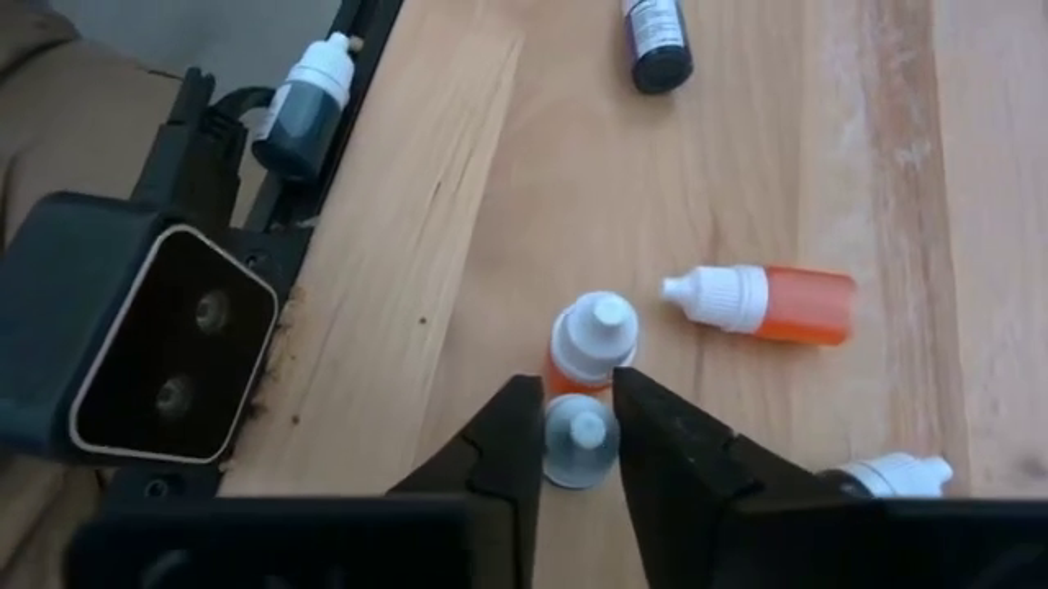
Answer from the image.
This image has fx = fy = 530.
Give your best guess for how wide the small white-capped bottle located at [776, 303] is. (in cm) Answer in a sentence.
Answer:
To fit around the small white-capped bottle located at [776, 303], the fingers should spread 1.7 cm.
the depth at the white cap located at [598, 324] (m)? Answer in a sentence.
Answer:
The white cap located at [598, 324] appears at a camera distance of 0.100 m.
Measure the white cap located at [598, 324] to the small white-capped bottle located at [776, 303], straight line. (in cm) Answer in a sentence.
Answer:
Measured in 3D, the distance from the white cap located at [598, 324] to the small white-capped bottle located at [776, 303] is 5.8 cm.
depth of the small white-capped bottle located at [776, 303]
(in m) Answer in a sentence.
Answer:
Relative to the camera, the small white-capped bottle located at [776, 303] sits at a depth of 0.132 m.
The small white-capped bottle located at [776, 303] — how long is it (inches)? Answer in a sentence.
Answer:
The estimated length of the small white-capped bottle located at [776, 303] is 1.9 in.
